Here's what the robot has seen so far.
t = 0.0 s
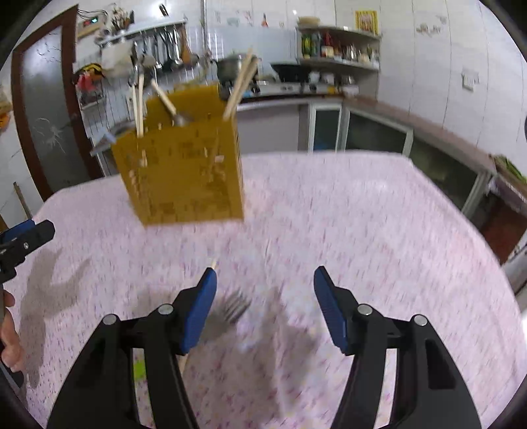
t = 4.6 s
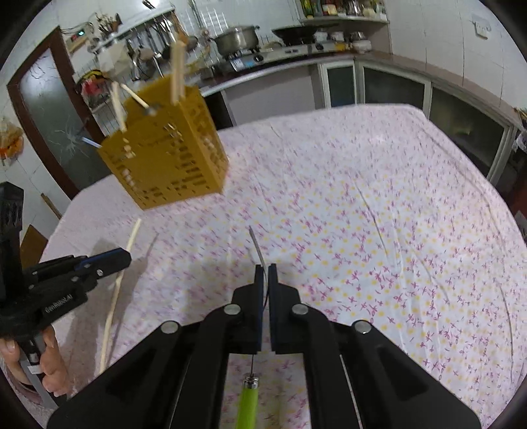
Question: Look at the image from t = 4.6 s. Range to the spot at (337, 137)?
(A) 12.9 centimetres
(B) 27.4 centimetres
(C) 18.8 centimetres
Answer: B

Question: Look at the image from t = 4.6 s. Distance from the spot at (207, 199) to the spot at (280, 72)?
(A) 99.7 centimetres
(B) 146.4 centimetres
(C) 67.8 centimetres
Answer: A

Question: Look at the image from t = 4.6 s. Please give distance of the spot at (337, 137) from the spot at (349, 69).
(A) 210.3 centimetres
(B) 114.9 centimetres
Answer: B

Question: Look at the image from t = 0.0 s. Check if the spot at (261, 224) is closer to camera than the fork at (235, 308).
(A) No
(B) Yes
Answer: A

